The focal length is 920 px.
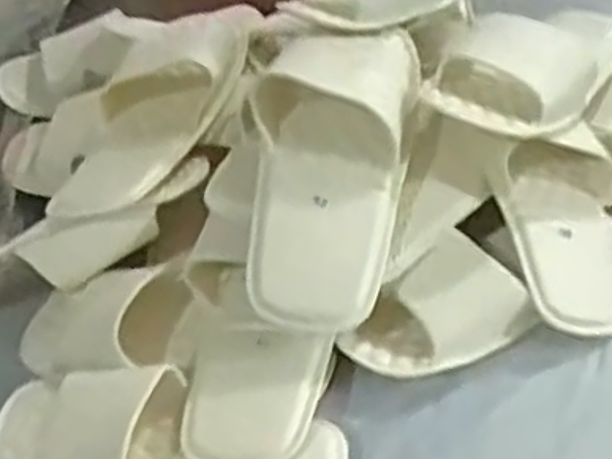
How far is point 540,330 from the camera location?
25.16 inches

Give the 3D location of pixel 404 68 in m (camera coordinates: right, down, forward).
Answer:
(0.073, -0.119, 0.683)

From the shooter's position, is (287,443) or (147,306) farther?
(147,306)

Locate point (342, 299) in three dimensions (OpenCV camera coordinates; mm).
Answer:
(24, 46, 602)

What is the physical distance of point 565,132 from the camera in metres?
0.66

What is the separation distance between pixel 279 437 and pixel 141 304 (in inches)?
5.62

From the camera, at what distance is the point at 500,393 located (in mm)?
618

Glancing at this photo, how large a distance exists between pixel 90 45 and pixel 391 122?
402 mm

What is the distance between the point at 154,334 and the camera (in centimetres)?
65.1

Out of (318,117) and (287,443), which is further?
(318,117)

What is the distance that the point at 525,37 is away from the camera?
68.3cm

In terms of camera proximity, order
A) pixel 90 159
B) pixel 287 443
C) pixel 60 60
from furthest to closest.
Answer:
pixel 60 60 > pixel 90 159 > pixel 287 443

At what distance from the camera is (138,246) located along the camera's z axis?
27.30 inches

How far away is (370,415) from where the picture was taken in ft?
2.01

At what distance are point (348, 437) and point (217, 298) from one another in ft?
0.48

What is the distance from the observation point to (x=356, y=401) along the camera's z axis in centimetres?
62.1

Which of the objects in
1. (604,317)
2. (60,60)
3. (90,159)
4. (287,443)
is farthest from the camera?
(60,60)

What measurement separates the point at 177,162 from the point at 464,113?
0.22 m

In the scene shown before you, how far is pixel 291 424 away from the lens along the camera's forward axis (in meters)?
0.58

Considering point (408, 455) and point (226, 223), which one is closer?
point (408, 455)

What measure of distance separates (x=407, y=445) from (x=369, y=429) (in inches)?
1.04

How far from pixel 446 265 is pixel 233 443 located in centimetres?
18.7

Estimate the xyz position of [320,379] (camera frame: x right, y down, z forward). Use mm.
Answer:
(9, 98, 605)
